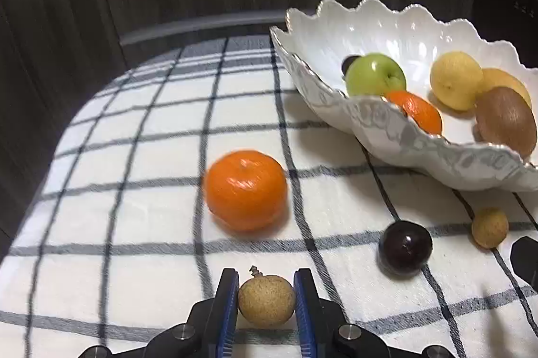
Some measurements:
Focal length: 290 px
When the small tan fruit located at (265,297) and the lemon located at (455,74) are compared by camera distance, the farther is the lemon.
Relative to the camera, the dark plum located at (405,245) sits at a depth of 134 mm.
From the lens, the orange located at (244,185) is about 146 mm away.
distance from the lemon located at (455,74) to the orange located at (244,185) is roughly 206 mm
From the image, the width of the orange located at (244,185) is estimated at 44 mm.
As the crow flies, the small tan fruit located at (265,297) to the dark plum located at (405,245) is 77 mm.
